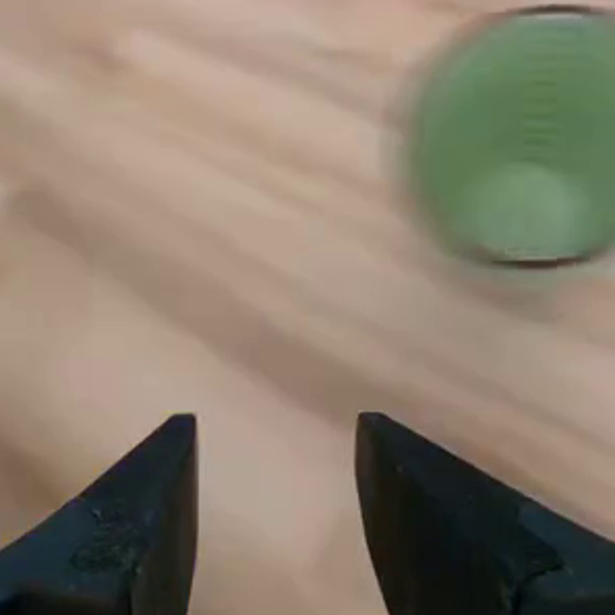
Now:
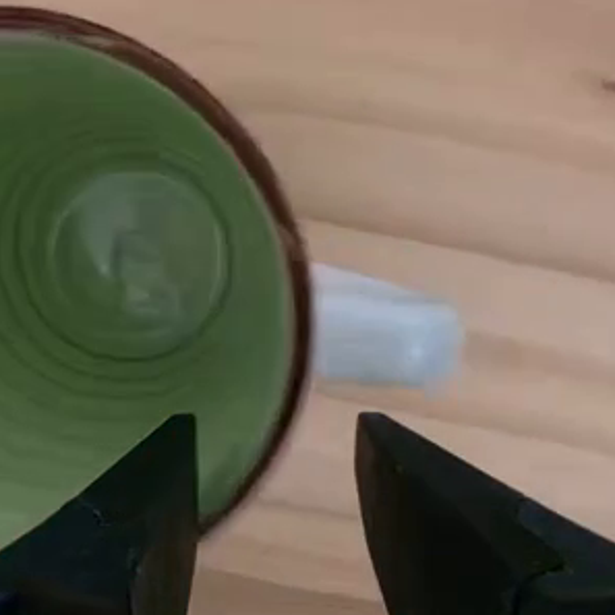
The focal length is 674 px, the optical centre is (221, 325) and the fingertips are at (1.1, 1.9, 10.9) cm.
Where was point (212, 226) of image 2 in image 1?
[561, 206]
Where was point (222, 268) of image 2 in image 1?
[565, 228]
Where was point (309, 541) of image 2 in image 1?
[582, 462]
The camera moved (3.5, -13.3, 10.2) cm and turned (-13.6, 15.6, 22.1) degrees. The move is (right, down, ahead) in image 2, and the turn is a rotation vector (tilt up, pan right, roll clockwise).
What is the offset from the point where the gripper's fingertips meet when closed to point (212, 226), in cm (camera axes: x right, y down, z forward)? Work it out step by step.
In image 1: (561, 206)
Lens distortion: small
Corrected for the turn = (561, 206) rotated by (13.6, -15.6, -22.1) degrees = (279, -38)
Disparity in y = -38 - 226 = -264 px
Pixels from centre = -38 - 325 = -363 px
Depth = (focal length · move down - pixels from centre · move ahead) / disparity = (674 · (-13.3) - (-363) · 10.2) / (-264) = (-8964.2 - (-3702.6)) / (-264) = -5261.6 / (-264) = 19.9 cm
Right of the camera = (x - centre x) · depth / focal length = (212 - 221) · 19.9 / 674 = -0.3 cm
Down from the camera = (y - centre y) · depth / focal length = (226 - 325) · 19.9 / 674 = -2.9 cm
From the fingertips = (right, down, depth) - fingertips = (-0.3, -2.9, 19.9) - (1.1, 1.9, 10.9) = (-1.4, -4.8, 9.0) cm
If I closed now, would that point be between the fingertips? no
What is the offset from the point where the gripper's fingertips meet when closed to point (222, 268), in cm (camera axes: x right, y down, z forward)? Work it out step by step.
In image 1: (565, 228)
Lens distortion: small
Corrected for the turn = (565, 228) rotated by (13.6, -15.6, -22.1) degrees = (289, -16)
Disparity in y = -16 - 268 = -284 px
Pixels from centre = -16 - 325 = -341 px
Depth = (focal length · move down - pixels from centre · move ahead) / disparity = (674 · (-13.3) - (-341) · 10.2) / (-284) = (-8964.2 - (-3478.2)) / (-284) = -5486 / (-284) = 19.3 cm
Right of the camera = (x - centre x) · depth / focal length = (222 - 221) · 19.3 / 674 = 0.0 cm
Down from the camera = (y - centre y) · depth / focal length = (268 - 325) · 19.3 / 674 = -1.6 cm
From the fingertips = (right, down, depth) - fingertips = (0.0, -1.6, 19.3) - (1.1, 1.9, 10.9) = (-1.1, -3.5, 8.4) cm
If I closed now, would that point be between the fingertips? no
